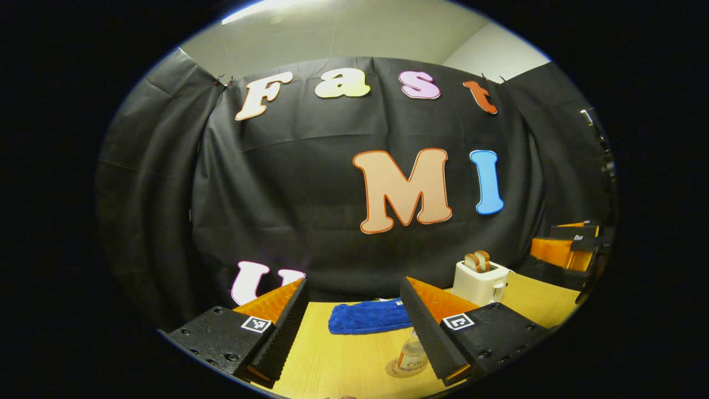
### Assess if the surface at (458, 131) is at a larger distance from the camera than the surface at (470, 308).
Yes

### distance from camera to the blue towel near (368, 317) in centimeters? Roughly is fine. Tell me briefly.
41 cm from the camera.

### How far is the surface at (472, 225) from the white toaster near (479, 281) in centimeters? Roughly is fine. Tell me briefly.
Estimated: 28 cm.

